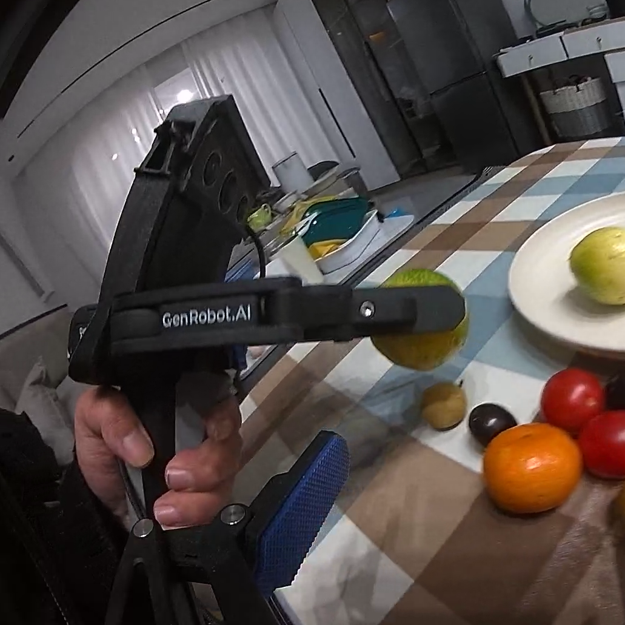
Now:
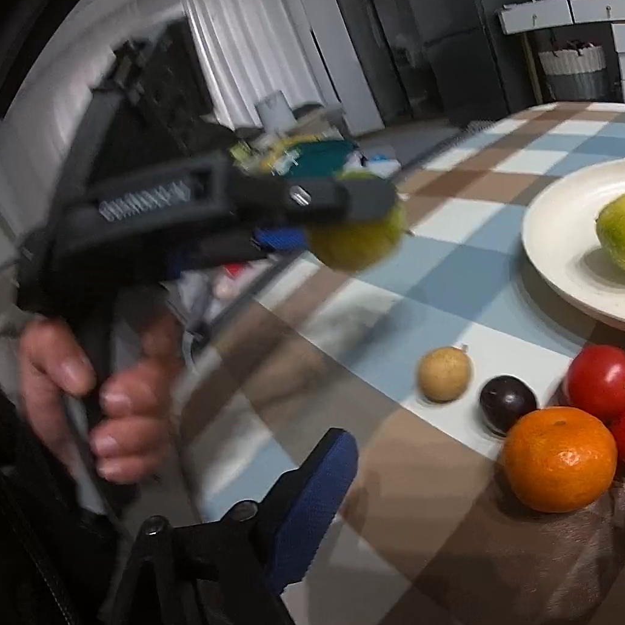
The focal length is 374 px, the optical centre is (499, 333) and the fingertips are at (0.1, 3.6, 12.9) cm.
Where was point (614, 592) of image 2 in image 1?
[585, 585]
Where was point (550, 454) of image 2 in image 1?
[514, 460]
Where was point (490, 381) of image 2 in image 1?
[475, 408]
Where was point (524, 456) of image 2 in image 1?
[493, 464]
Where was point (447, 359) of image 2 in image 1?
[445, 392]
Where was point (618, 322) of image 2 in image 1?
[591, 349]
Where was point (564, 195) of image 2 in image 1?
[549, 238]
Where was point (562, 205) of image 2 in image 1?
[546, 248]
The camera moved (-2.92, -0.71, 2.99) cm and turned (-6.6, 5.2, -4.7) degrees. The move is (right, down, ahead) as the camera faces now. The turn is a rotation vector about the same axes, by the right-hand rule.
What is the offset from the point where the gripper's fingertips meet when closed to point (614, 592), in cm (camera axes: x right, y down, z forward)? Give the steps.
Match in image 1: (585, 585)
Lens distortion: too large to triangulate
Estimated depth ≈ 11.5 cm
Right of the camera ≈ 4.5 cm
Down from the camera ≈ 10.2 cm
From the fingertips = (right, down, depth) - fingertips = (4.5, 10.2, 11.5) - (0.1, 3.6, 12.9) = (4.4, 6.6, -1.4) cm
Between the fingers? no
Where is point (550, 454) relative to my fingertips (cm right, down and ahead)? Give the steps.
Match in image 1: (514, 460)
Lens distortion: small
Without the rotation = (514, 460) rotated by (6.6, -5.2, 4.7) degrees = (472, 413)
Shift in x = 472 - 550 = -78 px
Pixels from centre = 472 - 499 = -27 px
Depth = (focal length · move right - pixels from centre · move ahead) / shift = (374 · (-2.92) - (-27) · 2.99) / (-78) = (-1092.08 - (-80.73)) / (-78) = -1011.35 / (-78) = 13.0 cm
Right of the camera ≈ 1.9 cm
Down from the camera ≈ 4.4 cm
From the fingertips = (right, down, depth) - fingertips = (1.9, 4.4, 13.0) - (0.1, 3.6, 12.9) = (1.8, 0.8, 0.1) cm
Between the fingers? yes
